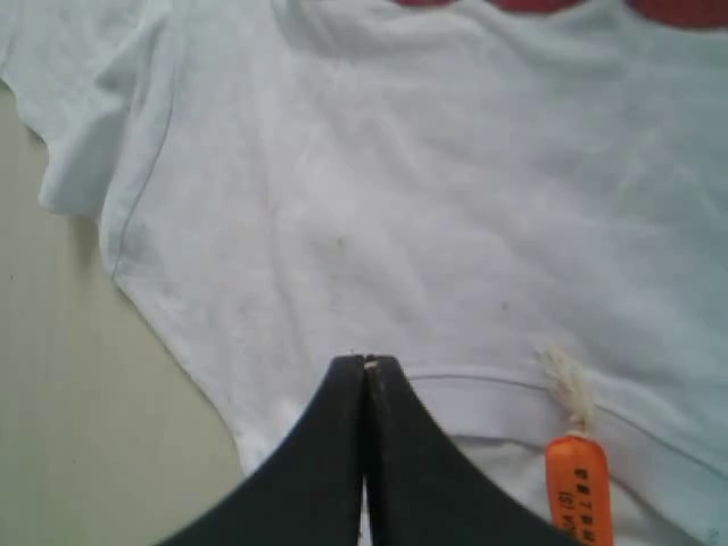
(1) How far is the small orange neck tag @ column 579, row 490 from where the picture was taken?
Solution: Somewhere near 14.1 centimetres.
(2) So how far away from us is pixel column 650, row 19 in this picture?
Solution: 13.7 centimetres from the camera.
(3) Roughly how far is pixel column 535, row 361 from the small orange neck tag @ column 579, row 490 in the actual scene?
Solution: That's roughly 3.6 centimetres.
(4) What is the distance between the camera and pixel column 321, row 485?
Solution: 7.1 centimetres, roughly.
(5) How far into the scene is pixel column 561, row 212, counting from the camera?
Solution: The depth is 15.5 centimetres.
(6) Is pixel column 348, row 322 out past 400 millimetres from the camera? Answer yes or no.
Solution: no
